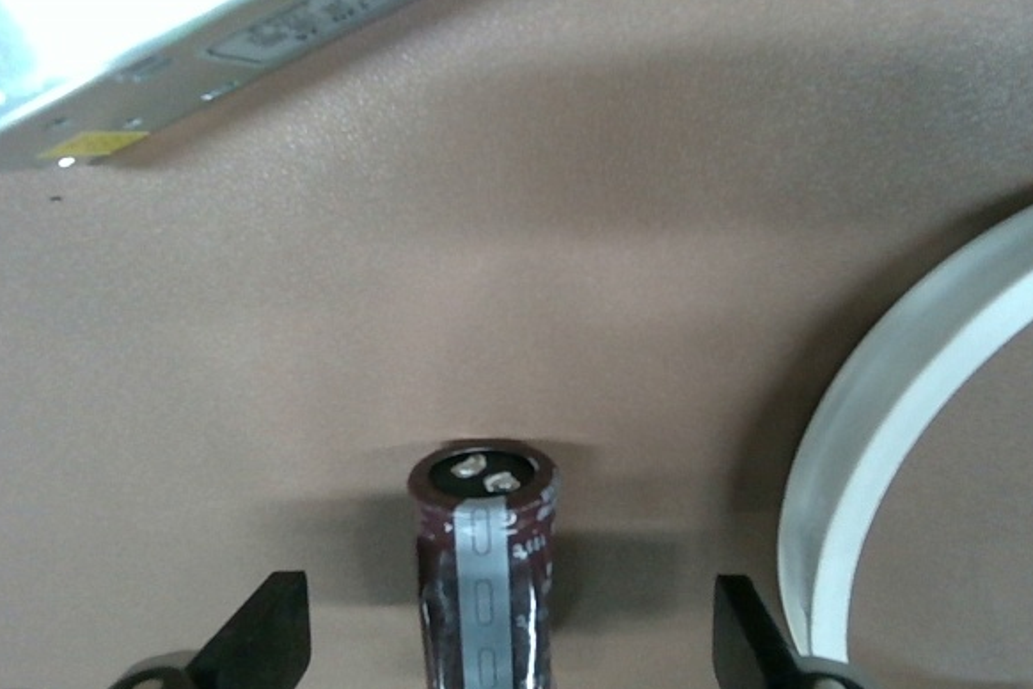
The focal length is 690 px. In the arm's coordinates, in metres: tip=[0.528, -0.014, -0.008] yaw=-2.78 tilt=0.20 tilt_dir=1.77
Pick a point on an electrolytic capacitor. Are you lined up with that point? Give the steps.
Electrolytic capacitor: at (487, 665)
Going straight down, the gripper lands at: (510, 612)
Gap right in the image ≈ -0.001 m
Gap up in the image ≈ 0.009 m, after correcting for the viewing angle (in raw pixels, the point is below the landing spot)
Image right, in the arm's axes = (cos(yaw), sin(yaw)) = (cos(-2.78), sin(-2.78)) = (-0.935, -0.354)
Image up, in the arm's axes = (-sin(yaw), cos(yaw)) = (0.354, -0.935)
Move = gap right × image right + gap up × image up = -0.001 × (-0.935, -0.354) + 0.009 × (0.354, -0.935) = (0.004, -0.008) m
Target = tip + move = (0.528, -0.014) + (0.004, -0.008) = (0.532, -0.022) m
Length of the move = √(0.004² + (-0.008)²) = 0.009 m
Lined up (within 0.02 m)? 0.009 < 0.02, so yes
